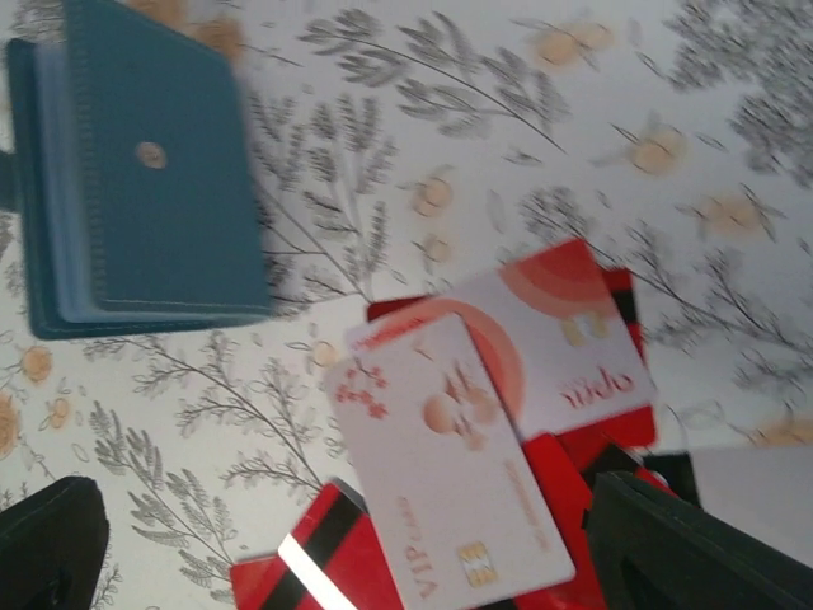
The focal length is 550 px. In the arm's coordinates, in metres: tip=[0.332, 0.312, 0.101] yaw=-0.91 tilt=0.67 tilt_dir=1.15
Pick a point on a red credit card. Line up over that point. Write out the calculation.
Red credit card: at (628, 428)
Where the gripper would land: (449, 449)
Gap right in the image ≈ 0.053 m
Gap up in the image ≈ 0.007 m
Image right, in the arm's axes = (cos(yaw), sin(yaw)) = (cos(-0.91), sin(-0.91)) = (0.614, -0.790)
Image up, in the arm's axes = (-sin(yaw), cos(yaw)) = (0.790, 0.614)
Move = gap right × image right + gap up × image up = 0.053 × (0.614, -0.790) + 0.007 × (0.790, 0.614) = (0.038, -0.038) m
Target = tip + move = (0.332, 0.312) + (0.038, -0.038) = (0.370, 0.274) m
Distance to move = √(0.038² + (-0.038)²) = 0.054 m
Lined up already (within 0.02 m)? 0.054 ≥ 0.02, so no
